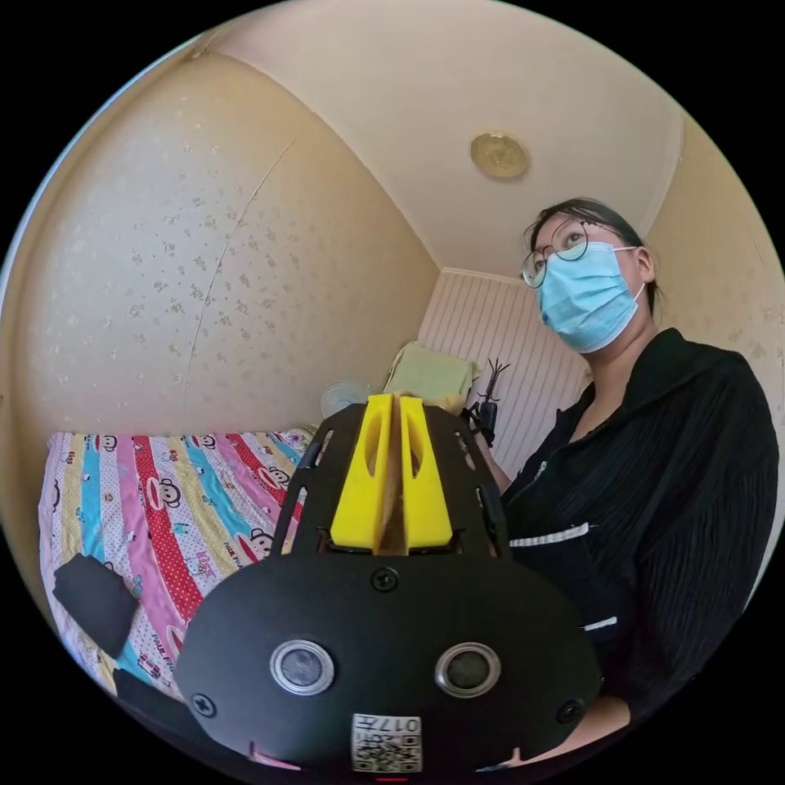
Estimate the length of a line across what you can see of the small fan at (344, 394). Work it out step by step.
Physical span: about 35.6 cm
Edge pixels: (321, 403), (370, 385)
Apparent span = sqrt((370 - 321)^2 + (403 - 385)^2) = 52 px
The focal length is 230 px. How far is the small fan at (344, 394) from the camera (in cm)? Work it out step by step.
Distance = focal length * physical span / apparent span = 230 * 35.6 / 52 = 157.5 cm
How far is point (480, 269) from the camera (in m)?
2.48
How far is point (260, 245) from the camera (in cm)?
99.0
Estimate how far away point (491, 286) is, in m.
2.53
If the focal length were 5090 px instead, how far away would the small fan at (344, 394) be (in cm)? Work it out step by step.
Distance = focal length * physical span / apparent span = 5090 * 35.6 / 52 = 3484.7 cm
